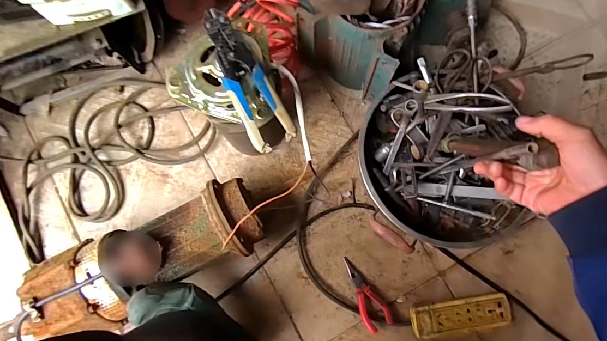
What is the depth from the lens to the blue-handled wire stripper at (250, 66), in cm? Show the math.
Opposite edges: (204, 14), (271, 149)
Physical size parallel to the image plane ≈ 20.2 cm
Apparent size = sqrt((271 - 204)^2 + (149 - 14)^2) = 151 px
Focal length ≈ 340 px
Distance from the camera = focal length * physical size / apparent size = 340 * 20.2 / 151 = 45.5 cm
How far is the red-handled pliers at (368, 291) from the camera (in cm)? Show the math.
Opposite edges: (343, 259), (378, 329)
Physical size parallel to the image plane ≈ 15.4 cm
Apparent size = sqrt((378 - 343)^2 + (329 - 259)^2) = 78 px
Distance from the camera = focal length * physical size / apparent size = 340 * 15.4 / 78 = 67.1 cm
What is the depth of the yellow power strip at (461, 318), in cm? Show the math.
Opposite edges: (411, 325), (511, 308)
Physical size parallel to the image plane ≈ 19.5 cm
Apparent size = sqrt((511 - 411)^2 + (325 - 308)^2) = 101 px
Distance from the camera = focal length * physical size / apparent size = 340 * 19.5 / 101 = 65.6 cm
